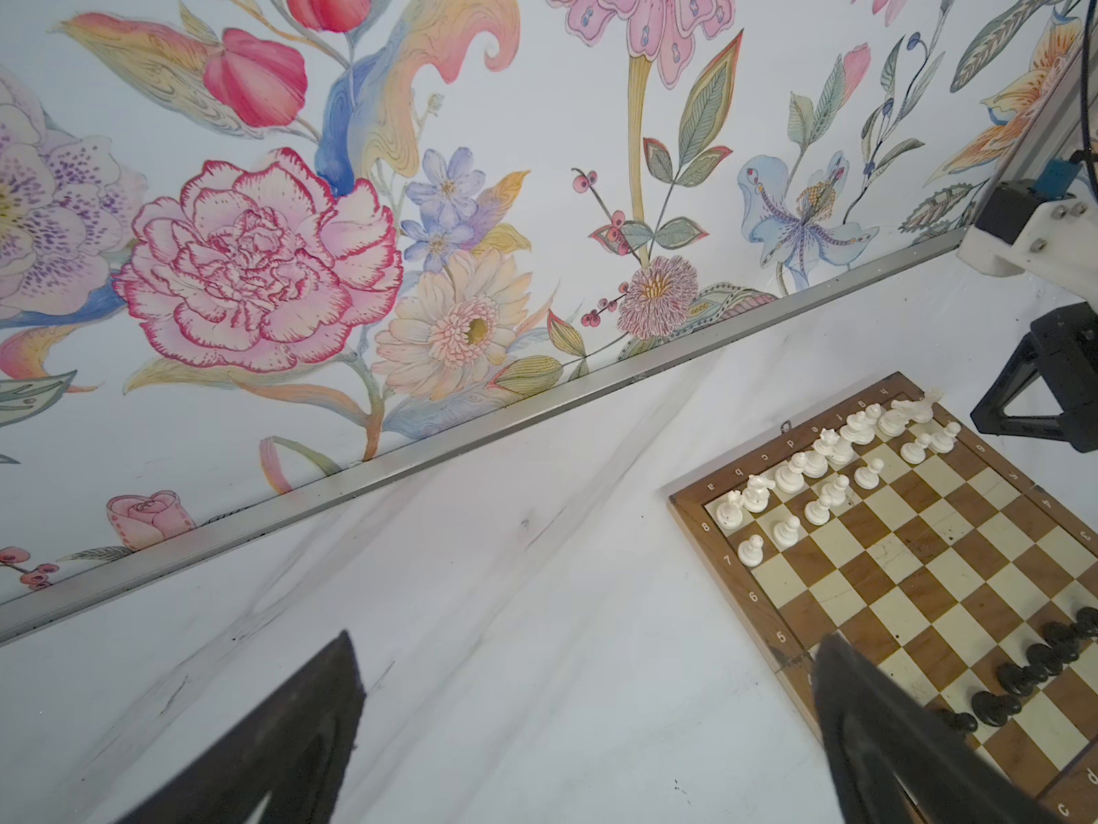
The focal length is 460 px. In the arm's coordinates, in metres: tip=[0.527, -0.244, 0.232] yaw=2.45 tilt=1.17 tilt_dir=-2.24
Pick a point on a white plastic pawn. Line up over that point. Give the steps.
White plastic pawn: at (788, 530)
Going straight down, the gripper lands at: (596, 767)
Error right in the image ≈ 0.132 m
Error up in the image ≈ 0.117 m
Image right, in the arm's axes = (cos(yaw), sin(yaw)) = (cos(2.45), sin(2.45)) = (-0.770, 0.638)
Image up, in the arm's axes = (-sin(yaw), cos(yaw)) = (-0.638, -0.770)
Move = error right × image right + error up × image up = 0.132 × (-0.770, 0.638) + 0.117 × (-0.638, -0.770) = (-0.176, -0.006) m
Target = tip + move = (0.527, -0.244) + (-0.176, -0.006) = (0.351, -0.250) m
Length of the move = √((-0.176)² + (-0.006)²) = 0.176 m
Lined up to begin with (within 0.02 m)? 0.176 ≥ 0.02, so no
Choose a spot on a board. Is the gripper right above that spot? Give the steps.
Board: at (952, 559)
Going straight down, the gripper lands at: (596, 767)
Error right in the image ≈ 0.238 m
Error up in the image ≈ 0.100 m
Image right, in the arm's axes = (cos(yaw), sin(yaw)) = (cos(2.45), sin(2.45)) = (-0.770, 0.638)
Image up, in the arm's axes = (-sin(yaw), cos(yaw)) = (-0.638, -0.770)
Move = error right × image right + error up × image up = 0.238 × (-0.770, 0.638) + 0.100 × (-0.638, -0.770) = (-0.247, 0.075) m
Target = tip + move = (0.527, -0.244) + (-0.247, 0.075) = (0.280, -0.169) m
Length of the move = √((-0.247)² + 0.075²) = 0.258 m
Lined up (within 0.02 m)? 0.258 ≥ 0.02, so no
